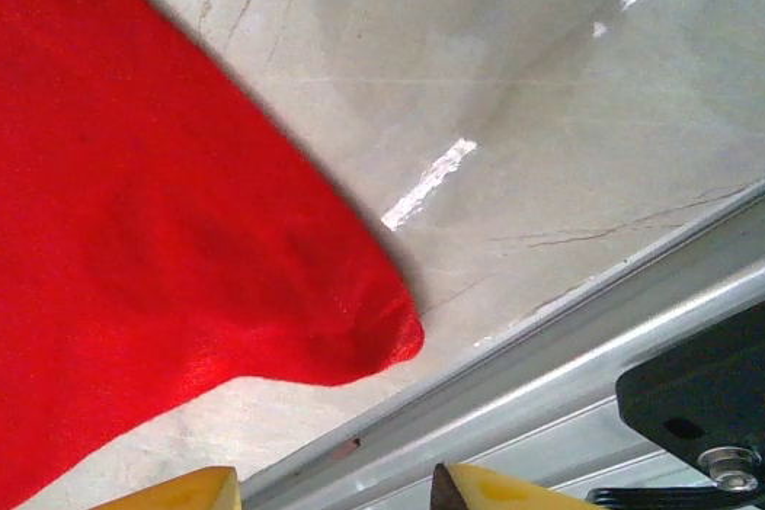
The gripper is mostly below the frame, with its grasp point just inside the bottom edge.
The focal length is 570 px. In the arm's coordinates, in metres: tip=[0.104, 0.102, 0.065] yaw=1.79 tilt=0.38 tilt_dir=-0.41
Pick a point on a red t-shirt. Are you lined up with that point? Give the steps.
Red t-shirt: pixel (378, 334)
Spot straight below the gripper: (388, 260)
Offset right in the image ≈ -0.002 m
Offset up in the image ≈ -0.025 m
Image right, in the arm's axes = (cos(yaw), sin(yaw)) = (cos(1.79), sin(1.79)) = (-0.217, 0.976)
Image up, in the arm's axes = (-sin(yaw), cos(yaw)) = (-0.976, -0.217)
Move = offset right × image right + offset up × image up = -0.002 × (-0.217, 0.976) + (-0.025) × (-0.976, -0.217) = (0.025, 0.003) m
Goal = tip + move = (0.104, 0.102) + (0.025, 0.003) = (0.129, 0.105) m
Distance to move = √(0.025² + 0.003²) = 0.025 m
Lined up (within 0.02 m)? 0.025 ≥ 0.02, so no
